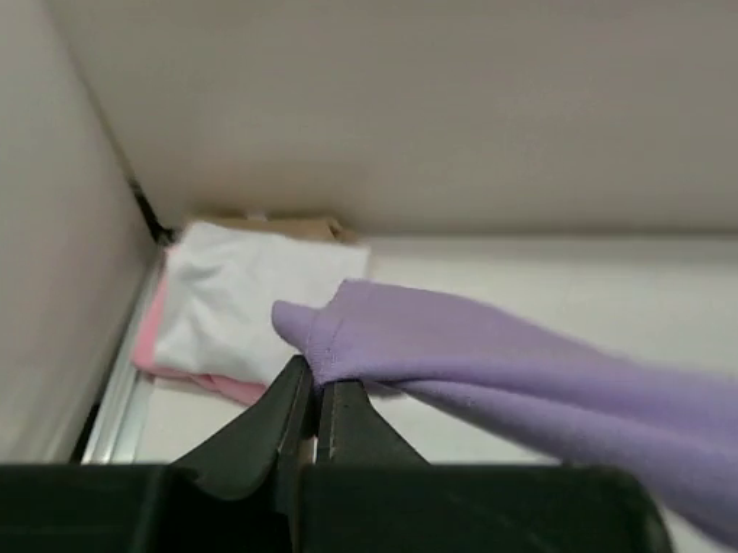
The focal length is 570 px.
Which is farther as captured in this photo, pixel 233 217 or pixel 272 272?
pixel 233 217

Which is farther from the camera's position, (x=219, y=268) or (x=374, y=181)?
(x=374, y=181)

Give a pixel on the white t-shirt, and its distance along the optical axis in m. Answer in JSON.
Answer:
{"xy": [240, 294], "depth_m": 0.674}

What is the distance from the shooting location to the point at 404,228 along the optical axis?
82.8cm

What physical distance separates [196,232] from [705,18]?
60.0 cm

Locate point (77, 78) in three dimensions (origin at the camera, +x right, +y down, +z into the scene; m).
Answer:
(-0.337, -0.228, 0.649)

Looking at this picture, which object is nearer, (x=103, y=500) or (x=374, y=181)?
(x=103, y=500)

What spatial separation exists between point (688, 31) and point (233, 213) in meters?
0.585

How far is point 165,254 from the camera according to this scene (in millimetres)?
855

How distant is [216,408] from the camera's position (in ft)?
2.215

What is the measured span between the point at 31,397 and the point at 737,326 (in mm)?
846

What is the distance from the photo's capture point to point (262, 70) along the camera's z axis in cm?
63.3

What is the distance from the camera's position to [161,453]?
64.3 centimetres

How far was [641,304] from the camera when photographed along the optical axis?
74.4 cm

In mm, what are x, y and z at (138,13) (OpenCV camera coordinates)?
(-239, -271, 587)

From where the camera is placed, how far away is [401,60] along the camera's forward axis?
24.19 inches

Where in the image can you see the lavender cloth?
(543,381)

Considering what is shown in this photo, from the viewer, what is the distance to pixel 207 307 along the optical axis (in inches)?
26.43

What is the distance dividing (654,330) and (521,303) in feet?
0.540
